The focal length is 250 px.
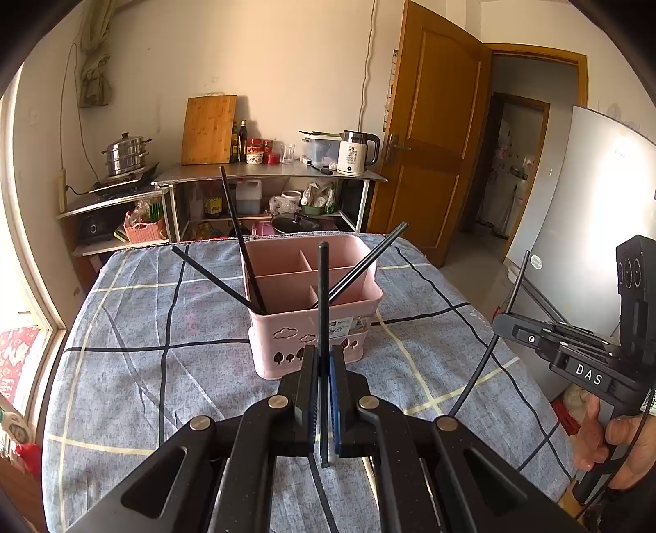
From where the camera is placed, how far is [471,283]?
6.325 feet

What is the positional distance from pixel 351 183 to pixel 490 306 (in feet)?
4.681

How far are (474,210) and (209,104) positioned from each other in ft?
10.327

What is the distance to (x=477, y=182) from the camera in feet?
8.347

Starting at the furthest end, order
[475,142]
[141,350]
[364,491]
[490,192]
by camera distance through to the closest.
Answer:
[490,192] → [475,142] → [141,350] → [364,491]

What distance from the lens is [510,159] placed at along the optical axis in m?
2.514

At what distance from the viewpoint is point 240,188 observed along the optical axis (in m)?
1.374

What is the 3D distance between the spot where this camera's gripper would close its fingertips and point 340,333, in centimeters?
16.2

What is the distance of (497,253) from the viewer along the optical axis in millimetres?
2607

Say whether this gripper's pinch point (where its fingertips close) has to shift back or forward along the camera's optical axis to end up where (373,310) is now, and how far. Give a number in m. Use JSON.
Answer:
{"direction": "forward", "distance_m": 0.152}

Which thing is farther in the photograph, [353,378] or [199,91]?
[199,91]

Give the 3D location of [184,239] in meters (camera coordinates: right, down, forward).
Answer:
(-0.778, -0.262, 1.223)

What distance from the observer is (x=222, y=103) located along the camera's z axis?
1.085 m

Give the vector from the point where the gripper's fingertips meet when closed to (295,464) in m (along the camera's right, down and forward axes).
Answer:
(-0.030, 0.147, 0.080)

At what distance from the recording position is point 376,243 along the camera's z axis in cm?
61.6

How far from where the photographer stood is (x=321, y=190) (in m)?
1.525

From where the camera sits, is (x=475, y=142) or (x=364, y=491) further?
(x=475, y=142)

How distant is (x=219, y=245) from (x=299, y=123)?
4.086 feet

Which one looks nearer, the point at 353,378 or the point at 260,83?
the point at 353,378

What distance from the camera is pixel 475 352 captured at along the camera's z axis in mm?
355

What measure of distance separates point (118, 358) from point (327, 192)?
59.48 inches

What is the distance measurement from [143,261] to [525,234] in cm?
306.3

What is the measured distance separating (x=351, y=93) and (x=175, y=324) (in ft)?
5.527

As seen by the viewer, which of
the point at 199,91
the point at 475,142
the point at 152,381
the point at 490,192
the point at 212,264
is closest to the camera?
the point at 152,381

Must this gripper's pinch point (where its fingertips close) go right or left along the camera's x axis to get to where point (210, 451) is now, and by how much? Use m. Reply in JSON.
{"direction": "left", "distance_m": 0.034}

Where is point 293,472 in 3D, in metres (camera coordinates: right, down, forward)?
(-0.032, 0.187, 0.203)

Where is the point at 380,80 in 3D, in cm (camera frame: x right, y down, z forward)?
(37.7, -141.2, 125.9)
